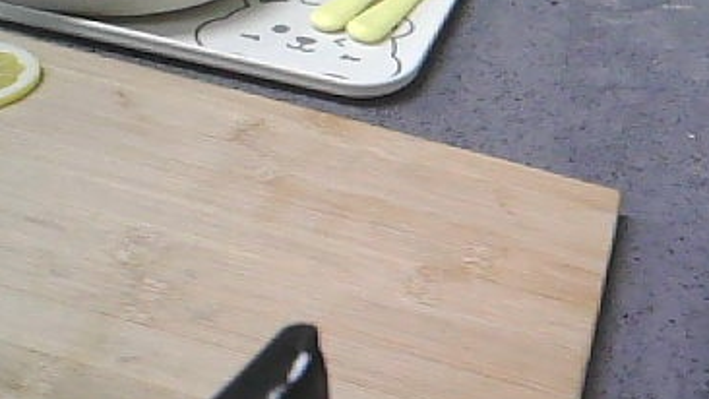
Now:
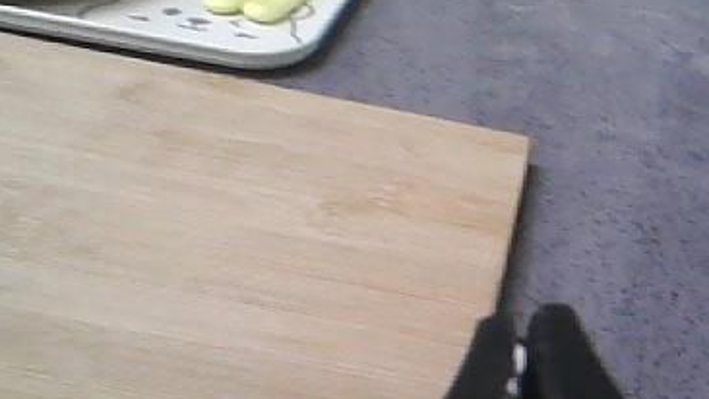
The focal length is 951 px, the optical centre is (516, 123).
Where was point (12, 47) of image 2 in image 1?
[135, 80]
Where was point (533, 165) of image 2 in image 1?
[623, 217]
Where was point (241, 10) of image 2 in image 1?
[345, 28]
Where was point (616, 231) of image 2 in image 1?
[703, 298]
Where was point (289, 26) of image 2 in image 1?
[390, 45]
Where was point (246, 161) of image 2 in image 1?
[350, 217]
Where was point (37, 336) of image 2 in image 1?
out of view
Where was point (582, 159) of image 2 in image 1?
[672, 210]
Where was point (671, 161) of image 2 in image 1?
out of view
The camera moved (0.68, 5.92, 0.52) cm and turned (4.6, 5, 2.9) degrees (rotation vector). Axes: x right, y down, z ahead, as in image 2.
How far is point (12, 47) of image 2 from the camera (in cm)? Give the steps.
In image 1: (135, 80)
Lens distortion: small
With the camera's turn undone = (135, 80) rotated by (-4.6, -5, -2.9) degrees = (35, 179)
Shift in y = 179 - 47 = 132 px
Pixels from centre = 179 - 123 = 56 px
Depth = (focal length × move down - pixels from centre × move ahead) / shift = (951 × 5.92 - 56 × 0.52) / 132 = (5629.92 - 29.12) / 132 = 5600.8 / 132 = 42.4 cm
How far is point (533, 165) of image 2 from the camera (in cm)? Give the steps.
In image 1: (623, 217)
Lens distortion: small
With the camera's turn undone = (623, 217) rotated by (-4.6, -5, -2.9) degrees = (547, 291)
Shift in y = 291 - 165 = 126 px
Pixels from centre = 291 - 123 = 168 px
Depth = (focal length × move down - pixels from centre × move ahead) / shift = (951 × 5.92 - 168 × 0.52) / 126 = (5629.92 - 87.36) / 126 = 5542.56 / 126 = 44.0 cm
